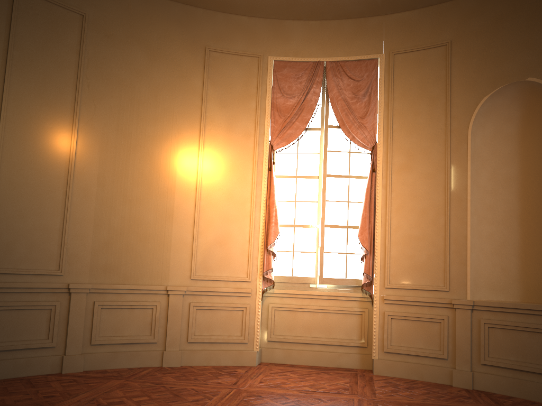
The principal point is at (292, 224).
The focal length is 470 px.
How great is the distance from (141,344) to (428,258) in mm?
3298

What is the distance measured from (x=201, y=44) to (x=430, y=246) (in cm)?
361

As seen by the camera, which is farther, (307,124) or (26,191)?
(307,124)

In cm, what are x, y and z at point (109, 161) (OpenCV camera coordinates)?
(-200, -69, 511)

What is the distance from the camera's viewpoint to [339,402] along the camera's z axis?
402 cm

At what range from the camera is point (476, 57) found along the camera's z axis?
5.12 m

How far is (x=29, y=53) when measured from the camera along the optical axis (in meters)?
4.64

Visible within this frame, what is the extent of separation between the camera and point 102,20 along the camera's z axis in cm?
516

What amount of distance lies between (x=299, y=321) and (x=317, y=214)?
132cm

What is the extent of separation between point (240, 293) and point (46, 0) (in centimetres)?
370

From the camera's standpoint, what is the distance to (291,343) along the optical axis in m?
5.69

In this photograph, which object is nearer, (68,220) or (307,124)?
(68,220)

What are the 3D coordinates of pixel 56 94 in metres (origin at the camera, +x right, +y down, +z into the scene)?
(-2.42, -1.34, 4.81)

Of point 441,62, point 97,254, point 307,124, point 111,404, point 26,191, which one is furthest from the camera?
point 307,124

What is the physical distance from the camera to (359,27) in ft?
19.0

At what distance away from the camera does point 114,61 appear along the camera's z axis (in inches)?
205

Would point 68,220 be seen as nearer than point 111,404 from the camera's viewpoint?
No

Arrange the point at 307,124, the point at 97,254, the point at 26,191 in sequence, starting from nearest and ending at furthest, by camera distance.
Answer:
the point at 26,191 < the point at 97,254 < the point at 307,124

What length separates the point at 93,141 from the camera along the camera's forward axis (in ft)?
16.5

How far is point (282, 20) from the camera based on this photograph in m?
5.91

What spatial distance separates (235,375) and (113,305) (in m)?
1.51

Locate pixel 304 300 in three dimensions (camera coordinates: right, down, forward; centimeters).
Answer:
(14, 92, 573)

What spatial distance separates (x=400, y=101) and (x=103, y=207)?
140 inches
